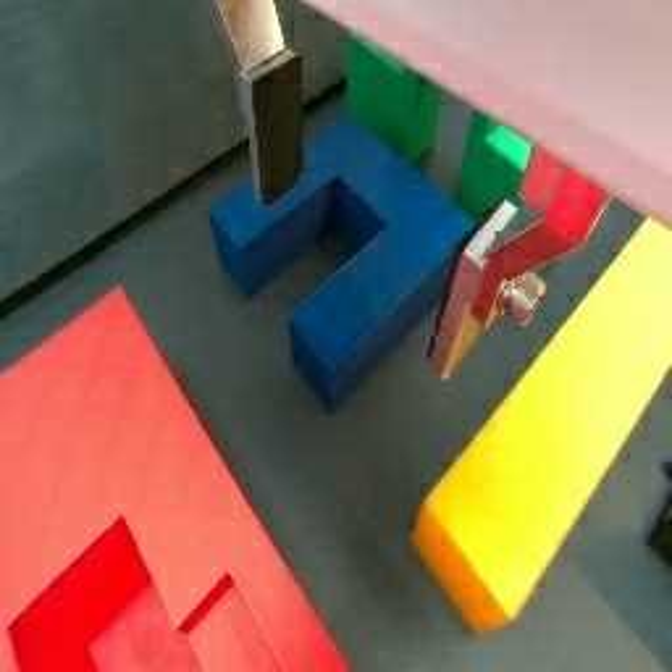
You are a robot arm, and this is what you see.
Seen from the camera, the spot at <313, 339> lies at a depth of 17.9 cm.
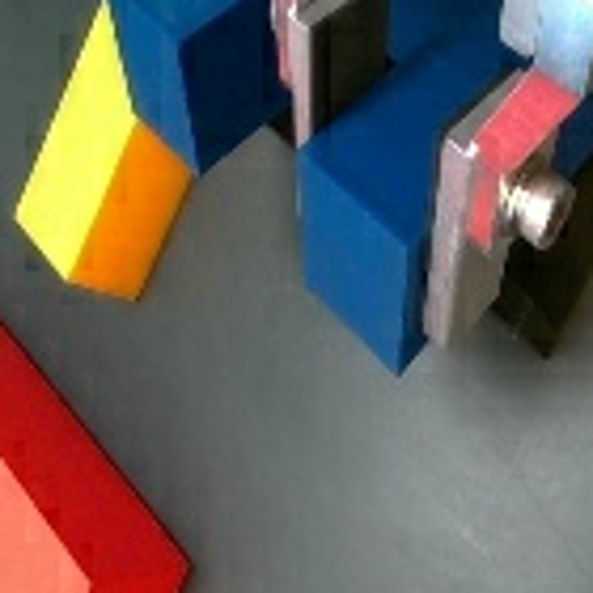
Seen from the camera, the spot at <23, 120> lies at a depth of 33.2 cm.
